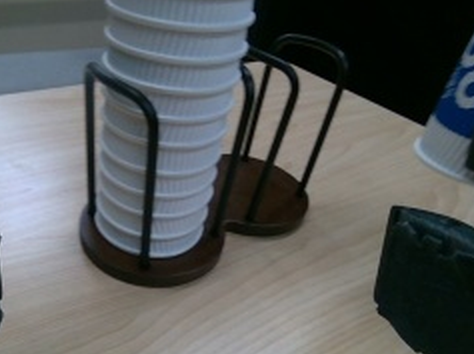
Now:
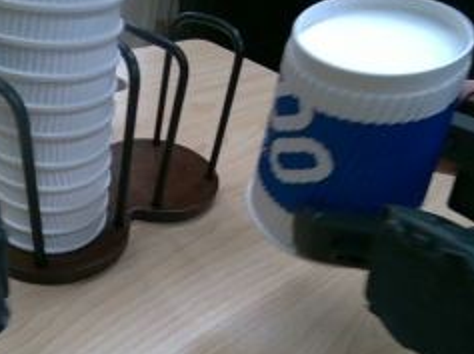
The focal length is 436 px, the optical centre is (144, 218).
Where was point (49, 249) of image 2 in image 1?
[152, 253]
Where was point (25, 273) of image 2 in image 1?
[128, 274]
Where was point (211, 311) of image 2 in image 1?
[307, 324]
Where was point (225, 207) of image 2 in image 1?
[314, 225]
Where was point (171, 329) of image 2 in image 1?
[268, 338]
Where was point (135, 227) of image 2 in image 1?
[228, 238]
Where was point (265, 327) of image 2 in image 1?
[363, 345]
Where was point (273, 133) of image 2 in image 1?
moved
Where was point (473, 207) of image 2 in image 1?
out of view
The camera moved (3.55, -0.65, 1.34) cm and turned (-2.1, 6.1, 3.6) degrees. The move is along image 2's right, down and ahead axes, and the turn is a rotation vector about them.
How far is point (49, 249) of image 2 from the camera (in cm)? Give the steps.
Same point in image 1: (152, 253)
Lens distortion: small
With the camera's turn undone = (152, 253) rotated by (2.1, -6.1, -3.6) degrees = (107, 238)
Parallax in x = 107 - 49 = 58 px
Pixels from centre = 107 - 144 = -37 px
Depth = (focal length · move right - pixels from centre · move ahead) / parallax = (436 · 3.55 - (-37) · 1.34) / 58 = (1547.8 - (-49.58)) / 58 = 1597.38 / 58 = 27.5 cm
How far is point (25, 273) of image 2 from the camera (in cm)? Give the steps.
Same point in image 1: (128, 274)
Lens distortion: small
With the camera's turn undone = (128, 274) rotated by (2.1, -6.1, -3.6) degrees = (84, 261)
Parallax in x = 84 - 25 = 59 px
Pixels from centre = 84 - 144 = -60 px
Depth = (focal length · move right - pixels from centre · move ahead) / parallax = (436 · 3.55 - (-60) · 1.34) / 59 = (1547.8 - (-80.4)) / 59 = 1628.2 / 59 = 27.6 cm
